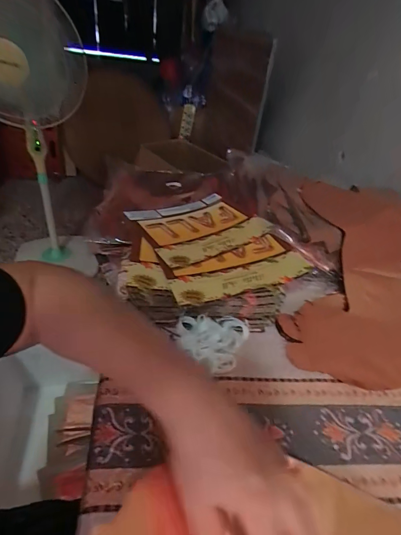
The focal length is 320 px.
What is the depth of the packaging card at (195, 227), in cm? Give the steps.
Opposite edges: (158, 255), (263, 218)
Actual size ≈ 17.8 cm
Size in the image = sqrt((263 - 158)^2 + (255 - 218)^2) = 111 px
Depth = focal length * actual size / size in the image = 320 * 17.8 / 111 = 51.3 cm
